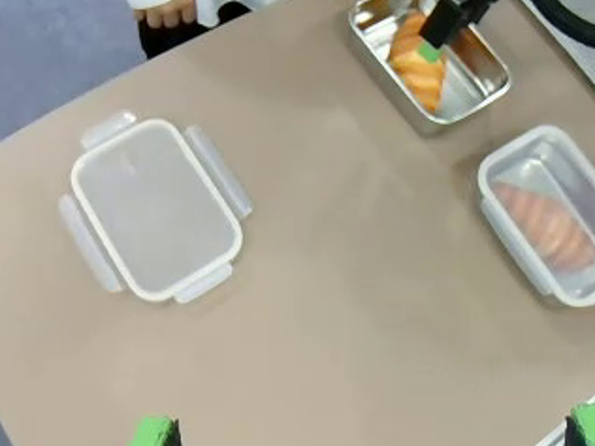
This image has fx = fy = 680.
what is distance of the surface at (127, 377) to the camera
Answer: 65.4 centimetres
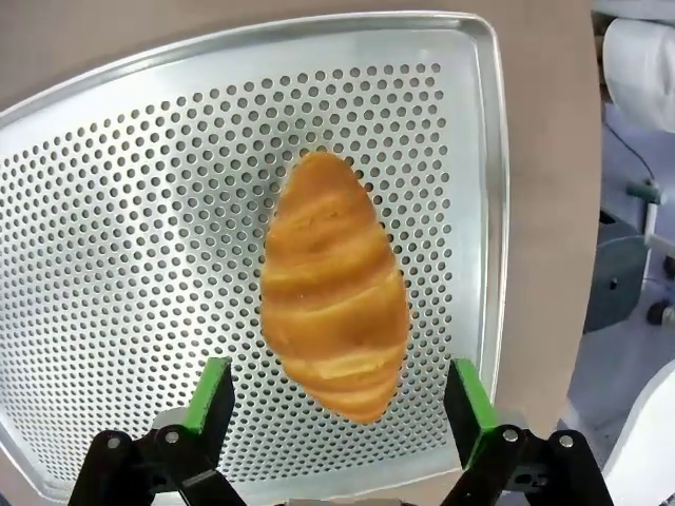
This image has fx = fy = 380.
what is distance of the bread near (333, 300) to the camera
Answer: 15.4 centimetres
